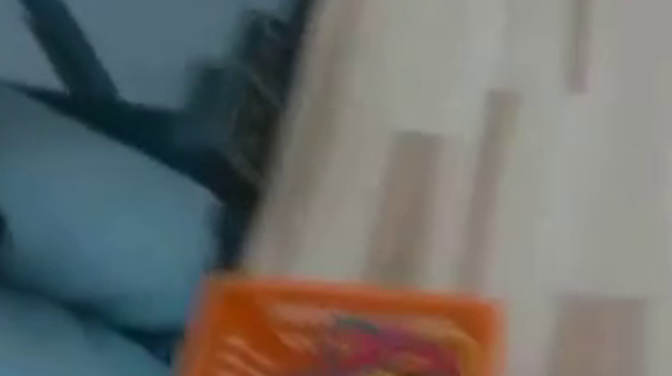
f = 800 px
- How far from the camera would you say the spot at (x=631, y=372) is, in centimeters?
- 30.1cm
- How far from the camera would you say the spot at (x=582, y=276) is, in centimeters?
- 32.6cm
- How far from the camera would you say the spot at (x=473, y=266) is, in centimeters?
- 34.1cm
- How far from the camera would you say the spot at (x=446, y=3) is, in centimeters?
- 41.8cm
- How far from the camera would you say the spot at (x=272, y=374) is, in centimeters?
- 33.5cm
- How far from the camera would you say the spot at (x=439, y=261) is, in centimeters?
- 34.7cm
